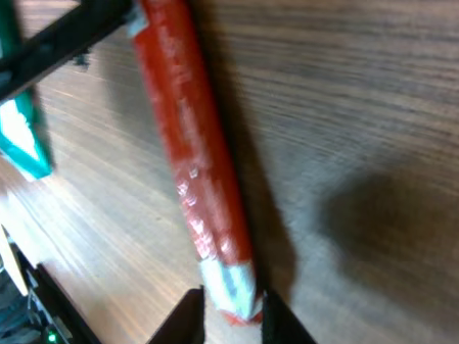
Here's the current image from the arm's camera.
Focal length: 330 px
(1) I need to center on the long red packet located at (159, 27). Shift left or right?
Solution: left
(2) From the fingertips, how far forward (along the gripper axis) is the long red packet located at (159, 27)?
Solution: It's 34 mm.
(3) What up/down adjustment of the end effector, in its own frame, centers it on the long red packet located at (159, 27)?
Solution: Shift 72 mm up.
